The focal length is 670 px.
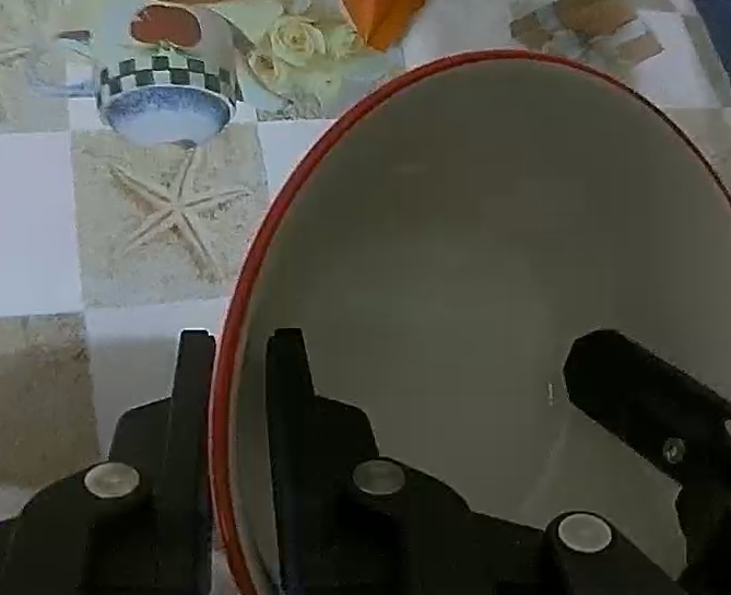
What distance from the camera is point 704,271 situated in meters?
0.13

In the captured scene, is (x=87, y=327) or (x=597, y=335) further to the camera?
(x=87, y=327)

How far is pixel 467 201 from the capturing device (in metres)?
0.14

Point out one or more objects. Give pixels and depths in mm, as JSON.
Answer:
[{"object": "red-rimmed bowl", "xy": [509, 256], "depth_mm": 152}]

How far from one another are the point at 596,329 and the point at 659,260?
0.02 metres

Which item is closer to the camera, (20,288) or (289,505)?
(289,505)

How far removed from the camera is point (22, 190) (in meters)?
0.19

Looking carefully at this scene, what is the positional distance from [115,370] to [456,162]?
125 mm

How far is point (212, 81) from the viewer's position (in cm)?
22.7

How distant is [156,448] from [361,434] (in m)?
0.03

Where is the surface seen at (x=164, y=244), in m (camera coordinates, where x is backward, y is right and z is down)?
(-0.208, -0.064, -0.016)

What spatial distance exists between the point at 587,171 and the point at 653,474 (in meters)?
0.07

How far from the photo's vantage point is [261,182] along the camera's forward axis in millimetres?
225

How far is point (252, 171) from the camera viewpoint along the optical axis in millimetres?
225

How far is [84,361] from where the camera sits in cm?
19.2

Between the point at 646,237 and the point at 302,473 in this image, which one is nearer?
the point at 302,473

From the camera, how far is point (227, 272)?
214 mm

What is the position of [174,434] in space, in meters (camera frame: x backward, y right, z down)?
(-0.087, -0.025, 0.019)
